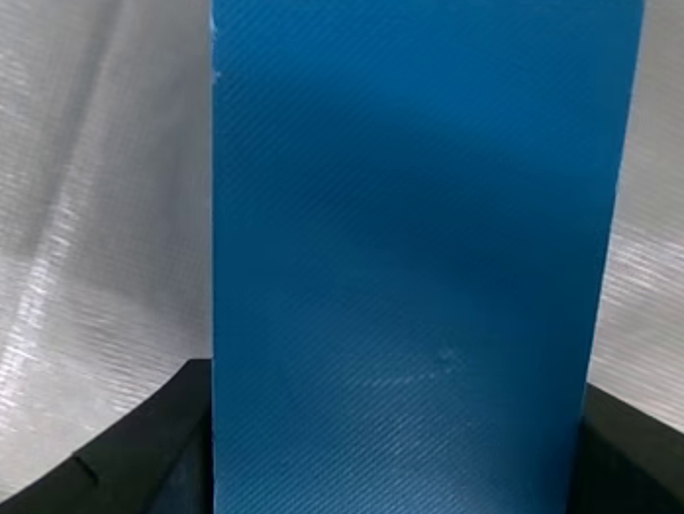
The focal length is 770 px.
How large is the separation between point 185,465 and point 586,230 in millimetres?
46

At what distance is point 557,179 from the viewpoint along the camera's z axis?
0.251ft

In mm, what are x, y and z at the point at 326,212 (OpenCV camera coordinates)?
(-2, -4, 76)

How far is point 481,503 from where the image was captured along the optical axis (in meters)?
0.085

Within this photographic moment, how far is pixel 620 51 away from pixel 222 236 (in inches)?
1.64

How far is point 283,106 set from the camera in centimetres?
7.3

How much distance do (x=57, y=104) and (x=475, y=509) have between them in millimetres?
76

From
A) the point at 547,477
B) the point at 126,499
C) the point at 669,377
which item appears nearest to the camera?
the point at 126,499

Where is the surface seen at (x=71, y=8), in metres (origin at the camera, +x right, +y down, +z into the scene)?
(-0.037, -0.034, 0.102)

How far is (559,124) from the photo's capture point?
0.246ft

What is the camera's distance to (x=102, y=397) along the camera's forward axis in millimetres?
119

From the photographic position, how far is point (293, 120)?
73 mm

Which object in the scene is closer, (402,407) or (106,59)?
(402,407)

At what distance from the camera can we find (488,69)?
73mm

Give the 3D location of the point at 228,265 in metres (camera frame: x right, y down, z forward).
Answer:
(-0.011, 0.001, 0.076)

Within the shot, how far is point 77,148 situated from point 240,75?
0.150ft

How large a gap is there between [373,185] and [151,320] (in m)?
0.055

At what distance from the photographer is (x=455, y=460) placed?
8.4cm

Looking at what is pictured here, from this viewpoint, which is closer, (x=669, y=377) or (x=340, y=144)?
(x=340, y=144)

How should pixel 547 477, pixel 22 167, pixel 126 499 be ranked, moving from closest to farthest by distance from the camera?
pixel 126 499, pixel 547 477, pixel 22 167

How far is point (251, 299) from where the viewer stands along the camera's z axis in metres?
0.077

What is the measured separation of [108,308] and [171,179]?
2.2 cm

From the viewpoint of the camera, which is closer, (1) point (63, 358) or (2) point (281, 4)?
(2) point (281, 4)
